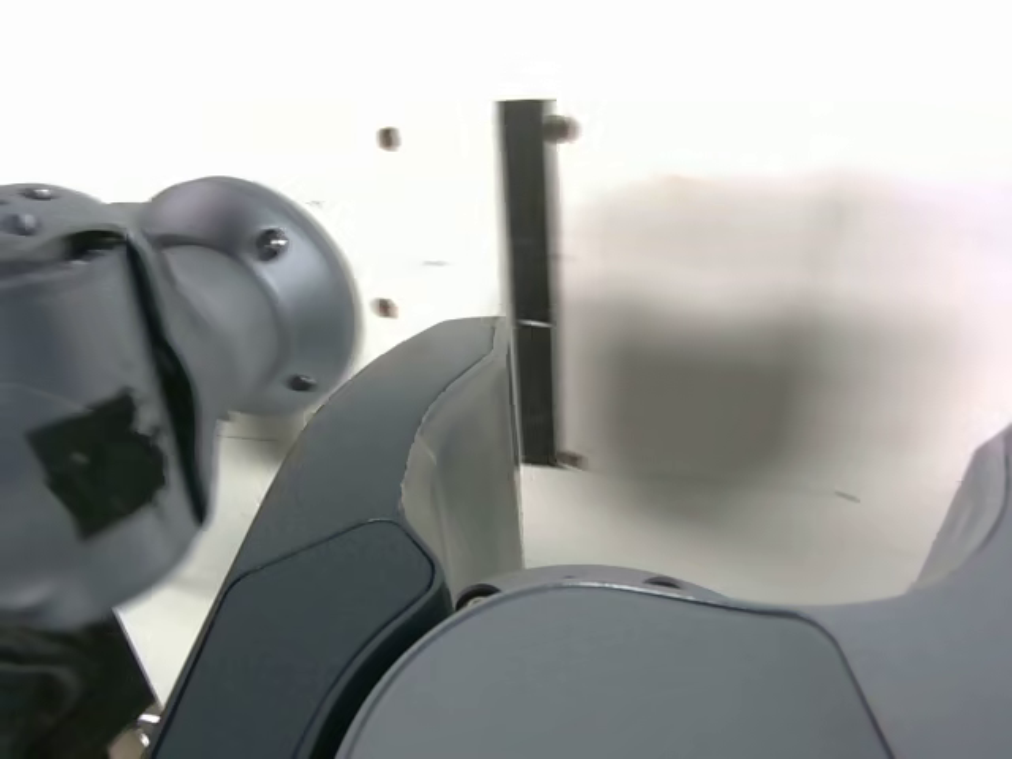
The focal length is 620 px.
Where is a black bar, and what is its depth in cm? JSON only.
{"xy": [528, 169], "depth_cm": 21.8}
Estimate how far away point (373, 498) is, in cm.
7.7
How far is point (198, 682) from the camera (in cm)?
6.0
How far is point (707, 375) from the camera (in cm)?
23.8
